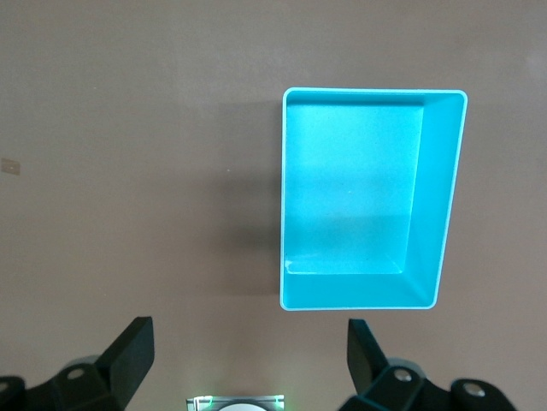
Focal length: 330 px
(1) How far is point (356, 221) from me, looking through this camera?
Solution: 572 millimeters.
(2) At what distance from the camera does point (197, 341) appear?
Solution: 626 millimeters.
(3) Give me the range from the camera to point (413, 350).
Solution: 644 millimeters.
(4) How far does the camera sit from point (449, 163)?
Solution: 461 millimeters.
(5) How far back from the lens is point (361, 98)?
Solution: 500 millimeters.
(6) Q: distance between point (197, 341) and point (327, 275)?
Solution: 277 millimeters.
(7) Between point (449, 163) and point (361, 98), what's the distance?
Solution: 158 millimeters.
